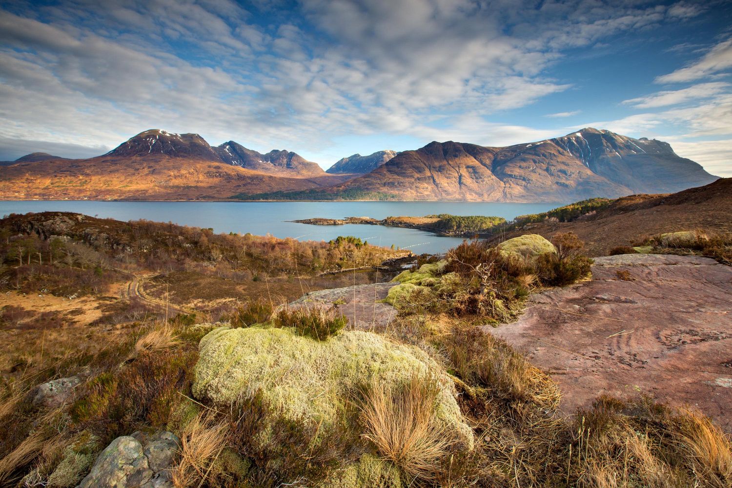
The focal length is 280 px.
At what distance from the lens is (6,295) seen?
26.1m

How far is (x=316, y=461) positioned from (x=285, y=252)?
2274 inches

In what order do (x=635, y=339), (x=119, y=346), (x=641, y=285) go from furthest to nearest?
(x=641, y=285)
(x=119, y=346)
(x=635, y=339)

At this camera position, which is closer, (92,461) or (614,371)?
(92,461)

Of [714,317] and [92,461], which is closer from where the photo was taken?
[92,461]

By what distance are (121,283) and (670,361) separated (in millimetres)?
47697

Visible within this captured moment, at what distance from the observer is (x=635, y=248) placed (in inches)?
369

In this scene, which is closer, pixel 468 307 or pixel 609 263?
pixel 468 307

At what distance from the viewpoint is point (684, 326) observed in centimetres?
401

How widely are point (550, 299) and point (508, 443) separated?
4107 millimetres

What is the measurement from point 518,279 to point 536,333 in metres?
1.78

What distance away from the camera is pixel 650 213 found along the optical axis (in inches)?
752

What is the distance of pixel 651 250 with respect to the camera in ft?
29.6

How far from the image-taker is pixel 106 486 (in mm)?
1732

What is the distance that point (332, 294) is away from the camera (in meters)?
6.73

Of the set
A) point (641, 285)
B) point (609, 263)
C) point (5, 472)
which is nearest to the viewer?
point (5, 472)

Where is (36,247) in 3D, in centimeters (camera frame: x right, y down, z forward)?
(-4408, 49, 3684)

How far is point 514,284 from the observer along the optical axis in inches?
222

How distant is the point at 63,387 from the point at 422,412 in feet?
13.7

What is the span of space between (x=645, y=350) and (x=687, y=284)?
397 cm

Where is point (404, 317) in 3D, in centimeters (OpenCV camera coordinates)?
(68, 129, 485)

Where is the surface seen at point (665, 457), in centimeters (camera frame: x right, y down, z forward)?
(208, 149, 191)

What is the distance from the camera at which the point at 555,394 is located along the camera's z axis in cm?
267
